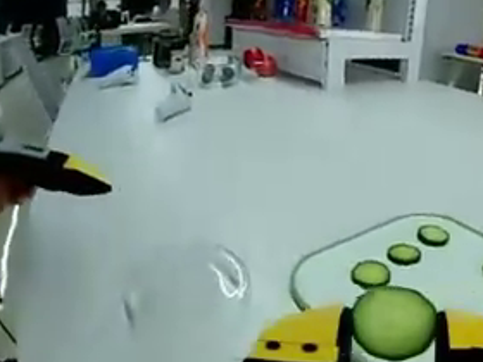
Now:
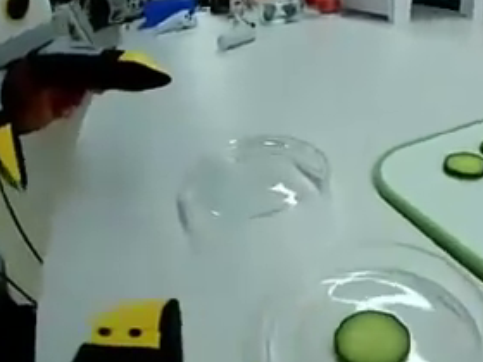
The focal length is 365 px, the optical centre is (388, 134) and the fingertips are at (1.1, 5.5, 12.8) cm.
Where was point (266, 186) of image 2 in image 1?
[194, 298]
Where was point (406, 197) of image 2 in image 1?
[314, 309]
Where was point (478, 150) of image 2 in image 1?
[385, 257]
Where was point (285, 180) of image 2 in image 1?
[210, 292]
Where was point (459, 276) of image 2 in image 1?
out of view
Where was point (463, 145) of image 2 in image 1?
[371, 251]
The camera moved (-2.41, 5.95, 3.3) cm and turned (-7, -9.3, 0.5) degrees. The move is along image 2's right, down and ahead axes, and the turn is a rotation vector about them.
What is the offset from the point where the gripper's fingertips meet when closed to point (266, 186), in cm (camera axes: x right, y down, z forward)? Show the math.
Same point in image 1: (194, 298)
Lens distortion: too large to triangulate
Depth ≈ 25.3 cm
Right of the camera ≈ -8.8 cm
Down from the camera ≈ 3.8 cm
From the fingertips = (right, down, depth) − fingertips = (-8.8, 3.8, 25.3) − (1.1, 5.5, 12.8) = (-9.9, -1.7, 12.5) cm
Would the fingertips close on that exact spot? no
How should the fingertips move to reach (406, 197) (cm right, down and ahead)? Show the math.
Same point in image 1: (314, 309)
Lens distortion: too large to triangulate
Depth ≈ 23.8 cm
Right of the camera = (x − centre x) × depth / focal length = (406 − 388) × 23.8 / 365 = 1.2 cm
Down from the camera = (y − centre y) × depth / focal length = (197 − 134) × 23.8 / 365 = 4.1 cm
From the fingertips = (right, down, depth) − fingertips = (1.2, 4.1, 23.8) − (1.1, 5.5, 12.8) = (0.1, -1.4, 11.0) cm
Would the fingertips close on that exact spot? no
